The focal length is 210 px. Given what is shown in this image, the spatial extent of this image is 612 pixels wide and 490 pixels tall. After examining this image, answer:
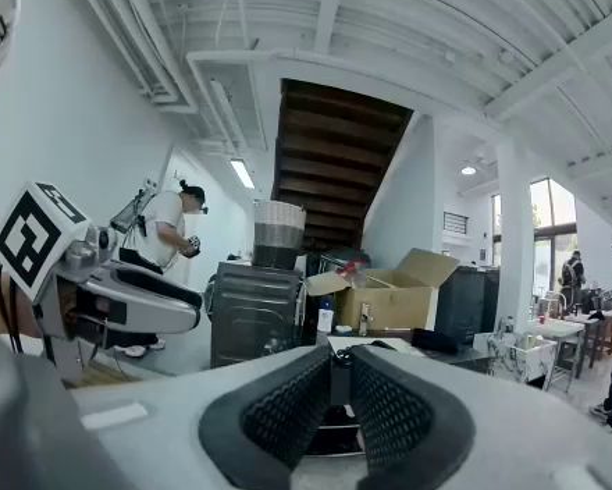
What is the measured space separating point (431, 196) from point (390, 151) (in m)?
0.73

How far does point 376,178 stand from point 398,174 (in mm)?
269

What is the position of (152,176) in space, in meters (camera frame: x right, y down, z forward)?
(-1.572, -0.679, 1.891)

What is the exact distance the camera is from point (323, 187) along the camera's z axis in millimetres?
2528

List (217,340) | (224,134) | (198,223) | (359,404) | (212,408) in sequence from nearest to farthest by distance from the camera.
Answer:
(212,408) → (359,404) → (217,340) → (224,134) → (198,223)

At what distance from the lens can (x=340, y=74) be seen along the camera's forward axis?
135.5cm

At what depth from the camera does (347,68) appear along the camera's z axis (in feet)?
4.14

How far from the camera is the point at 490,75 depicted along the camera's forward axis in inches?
40.18

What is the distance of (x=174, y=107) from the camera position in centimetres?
196.4

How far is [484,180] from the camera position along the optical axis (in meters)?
2.58

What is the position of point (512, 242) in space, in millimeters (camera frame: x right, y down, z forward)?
(1864, -16, 1377)

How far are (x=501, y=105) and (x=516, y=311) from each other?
1891 millimetres

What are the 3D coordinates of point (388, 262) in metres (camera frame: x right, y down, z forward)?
(0.989, 0.213, 2.396)

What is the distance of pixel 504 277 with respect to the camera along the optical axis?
56.19 inches

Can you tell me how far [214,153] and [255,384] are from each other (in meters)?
3.23

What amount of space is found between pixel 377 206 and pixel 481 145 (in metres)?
1.59

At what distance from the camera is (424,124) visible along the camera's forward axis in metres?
1.74

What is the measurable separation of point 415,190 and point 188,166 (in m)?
2.71

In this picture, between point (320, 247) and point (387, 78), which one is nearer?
point (387, 78)

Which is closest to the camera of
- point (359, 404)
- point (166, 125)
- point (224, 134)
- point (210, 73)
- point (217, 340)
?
point (359, 404)

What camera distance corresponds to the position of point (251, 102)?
2.01 m

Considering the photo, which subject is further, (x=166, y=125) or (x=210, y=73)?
(x=166, y=125)

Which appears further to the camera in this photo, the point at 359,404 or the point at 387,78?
the point at 387,78
